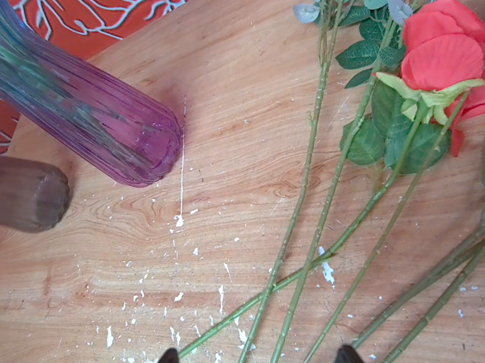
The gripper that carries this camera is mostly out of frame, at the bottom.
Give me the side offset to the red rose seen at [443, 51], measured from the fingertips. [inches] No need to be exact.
Should be 5 in to the right.
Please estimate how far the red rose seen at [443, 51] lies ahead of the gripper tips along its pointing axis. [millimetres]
Close to 163 mm.
